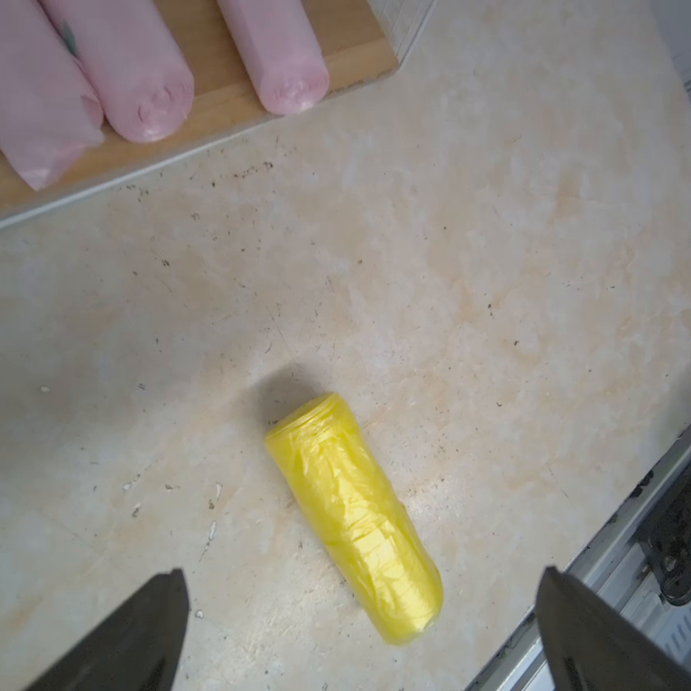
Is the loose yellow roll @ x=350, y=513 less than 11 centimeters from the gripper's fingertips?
No.
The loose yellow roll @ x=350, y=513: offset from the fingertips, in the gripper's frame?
0.1 centimeters to the left, 10.2 centimeters down and 11.9 centimeters forward.
